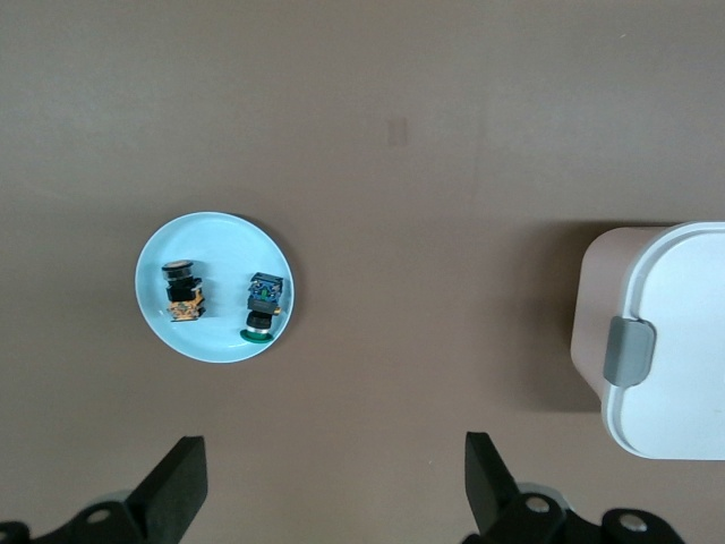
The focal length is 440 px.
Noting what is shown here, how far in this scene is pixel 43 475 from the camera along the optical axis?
23.22 inches

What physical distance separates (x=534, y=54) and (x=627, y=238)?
21.9cm

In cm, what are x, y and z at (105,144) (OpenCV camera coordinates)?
(-29.0, -14.7, 48.5)

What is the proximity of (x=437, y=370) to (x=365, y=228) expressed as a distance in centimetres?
20.4

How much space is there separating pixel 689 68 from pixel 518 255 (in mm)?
269

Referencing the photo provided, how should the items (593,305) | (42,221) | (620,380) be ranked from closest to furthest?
(620,380) < (593,305) < (42,221)

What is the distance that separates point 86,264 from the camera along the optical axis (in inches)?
20.46

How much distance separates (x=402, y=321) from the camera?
1.783 feet

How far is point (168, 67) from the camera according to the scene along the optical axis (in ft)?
1.530

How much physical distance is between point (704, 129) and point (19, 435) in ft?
3.025

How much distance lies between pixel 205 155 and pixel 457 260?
313mm

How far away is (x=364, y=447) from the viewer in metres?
0.587

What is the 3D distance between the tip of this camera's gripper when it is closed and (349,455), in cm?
46.1

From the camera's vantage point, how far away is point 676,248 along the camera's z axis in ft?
1.213

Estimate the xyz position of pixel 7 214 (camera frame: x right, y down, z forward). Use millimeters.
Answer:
(-414, -72, 503)

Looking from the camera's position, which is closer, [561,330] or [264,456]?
[561,330]

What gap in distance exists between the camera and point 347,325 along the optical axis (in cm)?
54.4

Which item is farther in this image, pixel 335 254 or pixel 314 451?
pixel 314 451

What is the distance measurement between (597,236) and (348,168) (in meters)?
0.306

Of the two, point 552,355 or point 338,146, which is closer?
point 338,146

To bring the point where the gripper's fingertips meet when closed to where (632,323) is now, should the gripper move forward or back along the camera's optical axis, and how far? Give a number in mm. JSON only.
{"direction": "forward", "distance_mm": 221}

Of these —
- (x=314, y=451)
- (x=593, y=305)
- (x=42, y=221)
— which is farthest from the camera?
(x=314, y=451)

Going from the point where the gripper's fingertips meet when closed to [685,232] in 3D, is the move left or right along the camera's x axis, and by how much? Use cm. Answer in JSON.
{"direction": "right", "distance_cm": 28.3}

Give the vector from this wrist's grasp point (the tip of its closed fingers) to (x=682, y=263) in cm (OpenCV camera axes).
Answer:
(28.2, -7.4, 20.9)

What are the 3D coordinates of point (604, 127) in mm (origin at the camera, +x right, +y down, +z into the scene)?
(268, -168, 489)

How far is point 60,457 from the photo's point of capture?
1.914ft

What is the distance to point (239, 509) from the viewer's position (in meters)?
0.609
